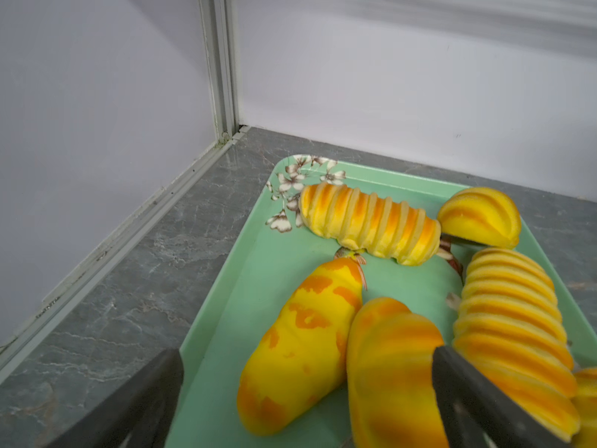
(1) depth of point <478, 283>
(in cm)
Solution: About 20.6 centimetres
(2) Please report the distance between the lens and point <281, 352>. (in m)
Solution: About 0.155 metres
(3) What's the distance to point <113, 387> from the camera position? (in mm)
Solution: About 168 millimetres
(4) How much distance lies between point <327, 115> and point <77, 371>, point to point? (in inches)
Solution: About 16.8 inches
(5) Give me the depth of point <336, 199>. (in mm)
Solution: About 250 millimetres
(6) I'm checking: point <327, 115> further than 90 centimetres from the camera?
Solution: No
